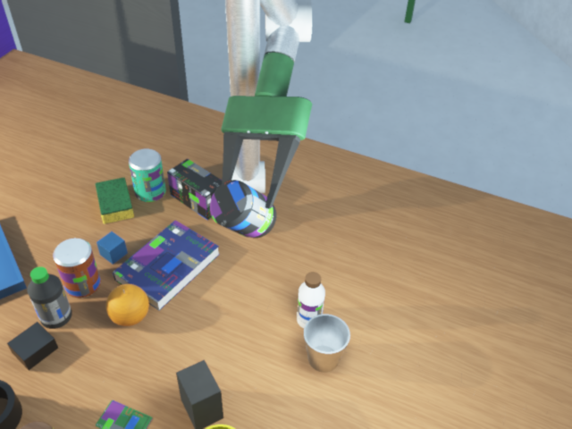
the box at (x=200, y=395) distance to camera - 102.3 cm
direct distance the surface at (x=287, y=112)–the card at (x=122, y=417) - 60.8 cm
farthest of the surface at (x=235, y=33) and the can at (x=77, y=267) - the can at (x=77, y=267)
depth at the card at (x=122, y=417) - 109.5 cm
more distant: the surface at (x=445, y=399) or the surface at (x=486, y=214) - the surface at (x=486, y=214)
